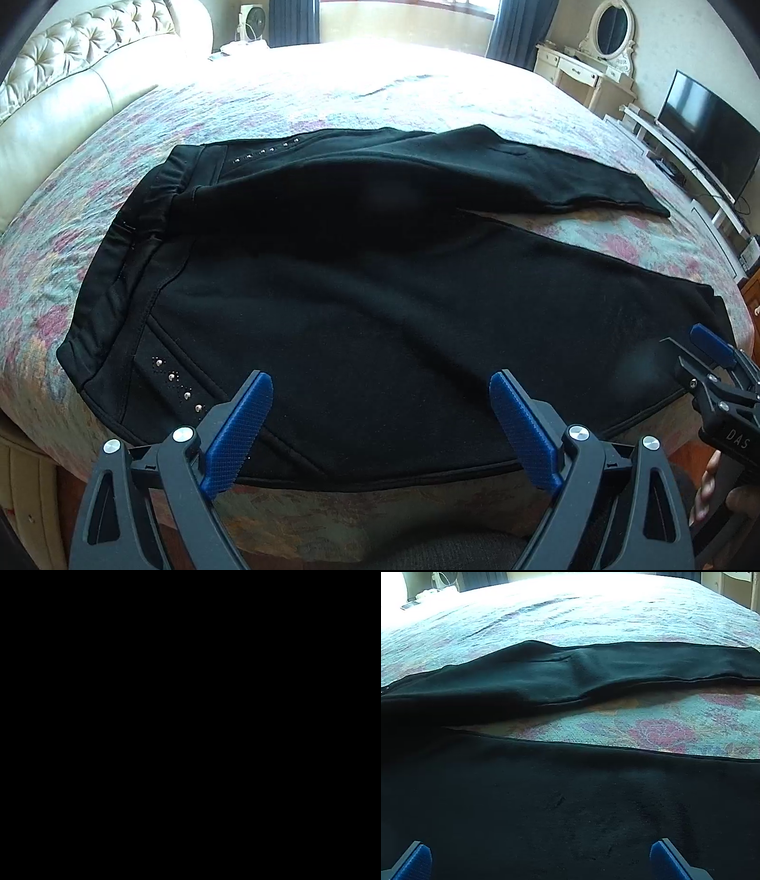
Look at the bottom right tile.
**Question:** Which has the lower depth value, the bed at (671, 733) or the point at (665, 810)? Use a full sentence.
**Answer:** Of the two, the bed at (671, 733) and the point at (665, 810), the one nearest the camera is the point at (665, 810).

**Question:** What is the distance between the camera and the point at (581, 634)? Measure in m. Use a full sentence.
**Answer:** In camera coordinates, the point at (581, 634) has a depth of 0.515m.

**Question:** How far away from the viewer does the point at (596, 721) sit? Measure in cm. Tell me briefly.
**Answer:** The camera is separated from the point at (596, 721) by 28.3cm.

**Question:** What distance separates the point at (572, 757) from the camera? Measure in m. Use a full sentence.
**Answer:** Seen from the camera, the point at (572, 757) lies at a depth of 0.231m.

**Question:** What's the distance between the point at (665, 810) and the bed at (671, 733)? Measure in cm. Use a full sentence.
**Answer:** The point at (665, 810) and the bed at (671, 733) sit about 10.3cm from each other.

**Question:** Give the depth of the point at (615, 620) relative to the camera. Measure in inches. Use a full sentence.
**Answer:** The camera sees the point at (615, 620) at a depth of 23.1in.

